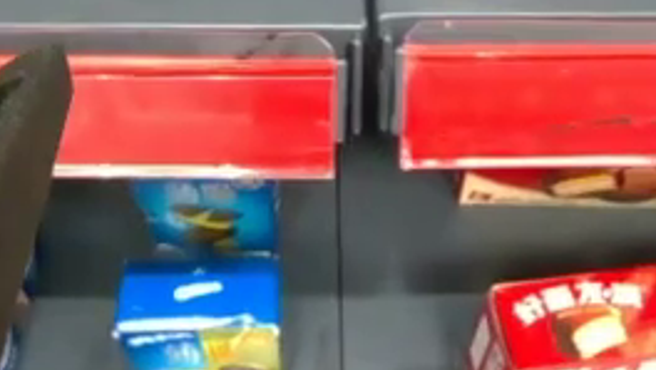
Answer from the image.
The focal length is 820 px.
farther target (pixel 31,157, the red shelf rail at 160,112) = the red shelf rail at 160,112
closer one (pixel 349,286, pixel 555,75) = pixel 555,75
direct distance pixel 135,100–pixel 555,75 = 0.12 metres
